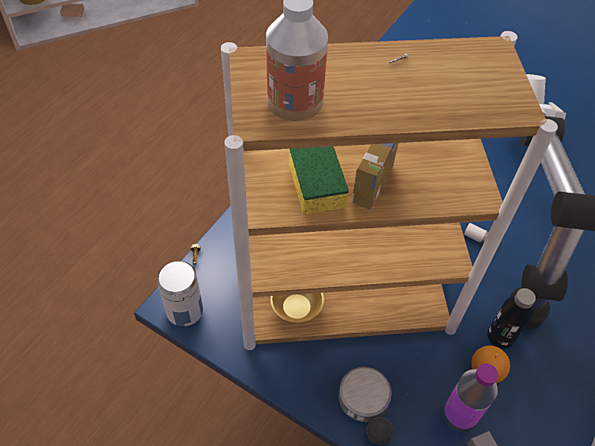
> distance camera the sponge seen at [318, 179]
Give it in centimetres.
85.9 cm.
> distance camera the can seen at [180, 293]
Give it in centimetres.
106.4 cm.
> distance camera the ball seen at [379, 430]
Give it in centimetres.
101.9 cm.
> distance camera the bottle seen at [296, 62]
Give it in centimetres.
67.1 cm.
> distance camera the spot at [536, 343]
Give it in centimetres.
115.9 cm.
> distance camera the spot at [356, 150]
Give it in centimetres.
94.2 cm.
> The spot at [517, 441] is how far from the camera, in centimetres?
105.7 cm.
